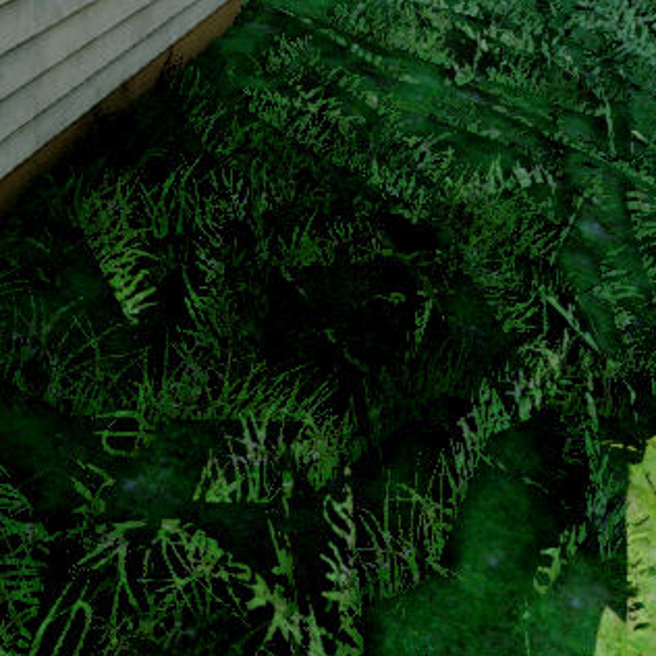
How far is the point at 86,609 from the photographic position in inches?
104

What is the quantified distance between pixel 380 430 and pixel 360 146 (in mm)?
2475

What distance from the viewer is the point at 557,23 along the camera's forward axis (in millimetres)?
8002

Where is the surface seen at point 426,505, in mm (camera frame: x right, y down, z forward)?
(456, 775, 3279)

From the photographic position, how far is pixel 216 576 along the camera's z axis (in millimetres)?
2833

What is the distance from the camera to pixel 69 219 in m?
3.87

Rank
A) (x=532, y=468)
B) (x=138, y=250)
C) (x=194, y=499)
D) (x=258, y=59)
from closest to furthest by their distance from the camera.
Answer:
(x=194, y=499), (x=138, y=250), (x=532, y=468), (x=258, y=59)

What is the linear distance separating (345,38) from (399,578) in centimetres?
496

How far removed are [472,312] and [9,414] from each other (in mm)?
2749

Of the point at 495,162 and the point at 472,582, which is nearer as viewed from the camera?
the point at 472,582

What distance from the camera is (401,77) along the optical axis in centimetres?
595

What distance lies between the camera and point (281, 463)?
3276 mm

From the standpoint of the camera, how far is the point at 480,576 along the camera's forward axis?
3.40 metres

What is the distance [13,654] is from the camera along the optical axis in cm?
265

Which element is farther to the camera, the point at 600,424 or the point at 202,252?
the point at 600,424

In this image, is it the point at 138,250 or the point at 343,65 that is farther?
the point at 343,65

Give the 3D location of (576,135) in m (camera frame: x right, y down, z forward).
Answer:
(2.45, -1.92, 6.29)

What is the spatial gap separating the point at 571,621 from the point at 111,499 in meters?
2.18

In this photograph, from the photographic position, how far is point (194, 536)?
3046 millimetres

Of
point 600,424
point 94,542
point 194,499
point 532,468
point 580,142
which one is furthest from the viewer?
point 580,142

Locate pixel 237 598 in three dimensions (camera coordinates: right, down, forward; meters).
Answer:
(-0.34, 0.97, 2.74)

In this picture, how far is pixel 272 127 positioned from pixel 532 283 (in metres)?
2.13

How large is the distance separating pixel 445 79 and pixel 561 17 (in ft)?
10.8
